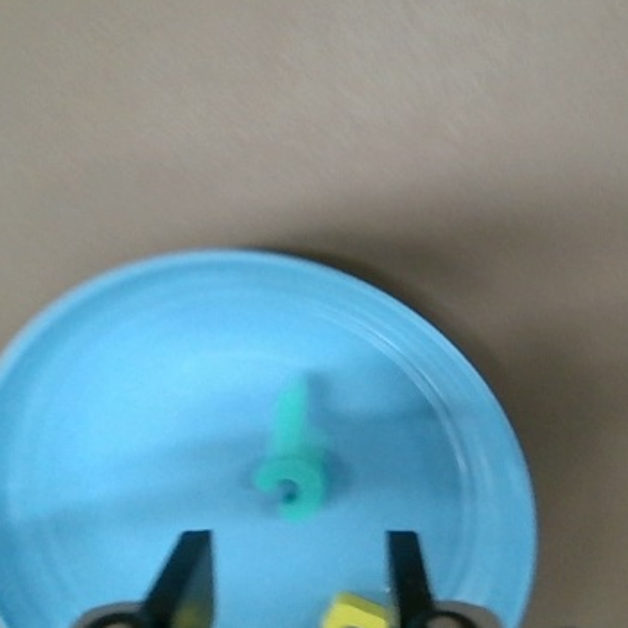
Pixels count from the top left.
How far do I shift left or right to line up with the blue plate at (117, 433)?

left by 7.1 centimetres

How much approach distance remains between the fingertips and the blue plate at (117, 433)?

8.9 centimetres

